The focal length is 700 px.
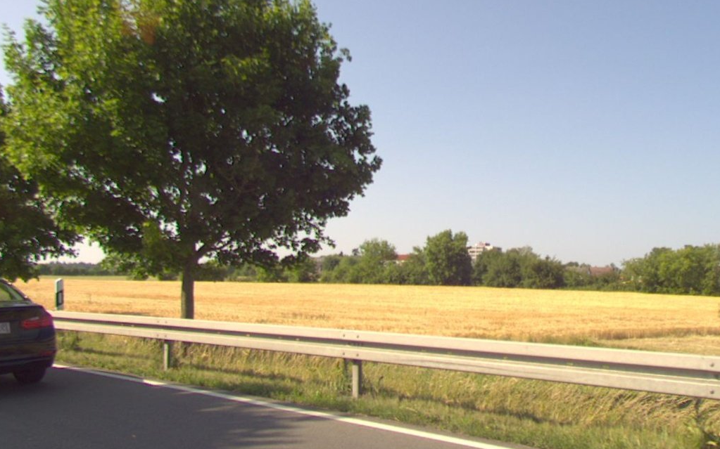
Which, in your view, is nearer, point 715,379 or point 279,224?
point 279,224

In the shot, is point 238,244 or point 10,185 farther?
point 10,185

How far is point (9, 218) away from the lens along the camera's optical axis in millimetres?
25079

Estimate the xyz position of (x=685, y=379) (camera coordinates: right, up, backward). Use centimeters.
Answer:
(1105, -514, -2264)

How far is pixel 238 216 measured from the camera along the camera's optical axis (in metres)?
14.1

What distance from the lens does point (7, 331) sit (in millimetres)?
7058

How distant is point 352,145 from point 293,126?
1.56 m

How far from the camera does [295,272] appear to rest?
54.1ft

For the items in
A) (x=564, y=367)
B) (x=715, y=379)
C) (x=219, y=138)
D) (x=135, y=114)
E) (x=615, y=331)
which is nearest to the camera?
(x=135, y=114)

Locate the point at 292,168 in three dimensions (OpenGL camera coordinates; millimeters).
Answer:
(-1329, 1090, -14507)

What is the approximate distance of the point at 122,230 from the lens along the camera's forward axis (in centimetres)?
1464

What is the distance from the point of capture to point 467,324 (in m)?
39.5

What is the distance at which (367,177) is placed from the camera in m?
16.4

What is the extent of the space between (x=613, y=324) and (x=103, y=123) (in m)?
34.1

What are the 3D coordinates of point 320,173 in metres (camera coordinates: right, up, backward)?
(-0.80, 1.05, -15.04)

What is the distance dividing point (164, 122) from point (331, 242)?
4.15 metres

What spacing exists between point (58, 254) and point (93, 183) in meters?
14.7

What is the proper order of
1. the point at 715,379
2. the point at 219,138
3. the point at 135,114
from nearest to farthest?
the point at 135,114
the point at 219,138
the point at 715,379

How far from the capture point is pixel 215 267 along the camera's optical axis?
55.7ft

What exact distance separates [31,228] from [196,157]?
1388cm

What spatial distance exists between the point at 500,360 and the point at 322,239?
14709mm

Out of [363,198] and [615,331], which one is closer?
[363,198]

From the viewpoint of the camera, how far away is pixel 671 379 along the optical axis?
2284cm
